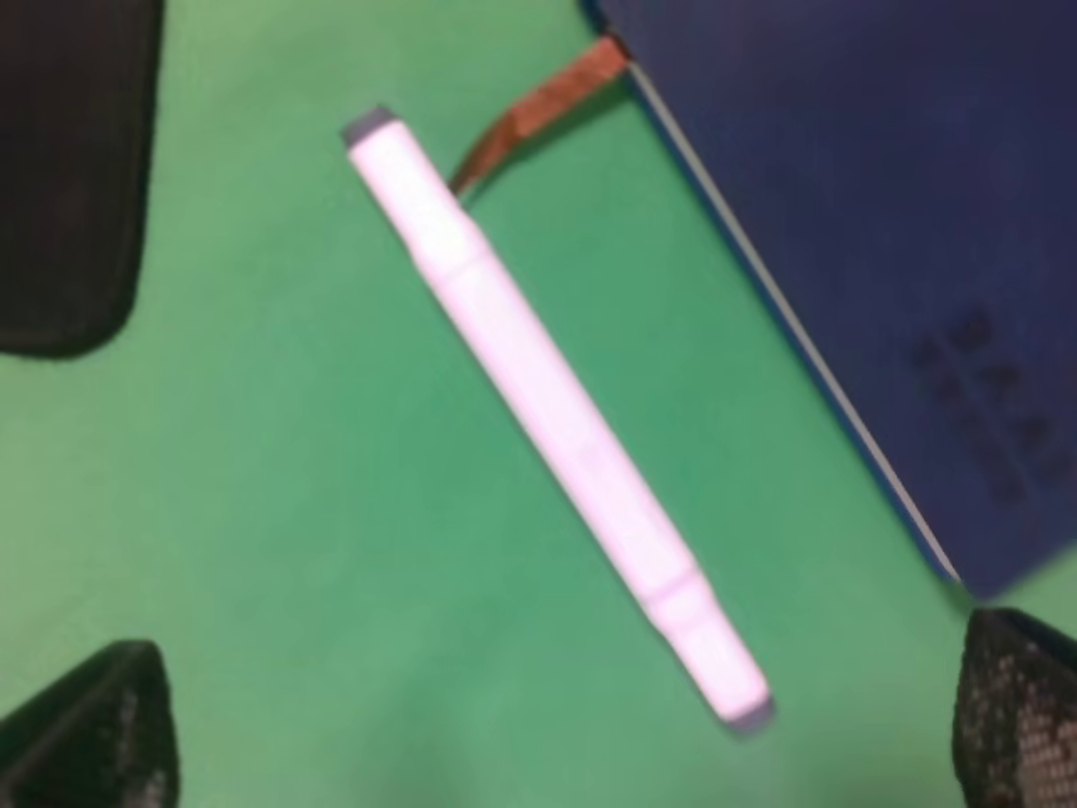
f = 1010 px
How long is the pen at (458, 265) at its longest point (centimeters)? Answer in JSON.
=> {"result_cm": 16.5}
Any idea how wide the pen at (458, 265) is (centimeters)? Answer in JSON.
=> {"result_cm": 1.5}
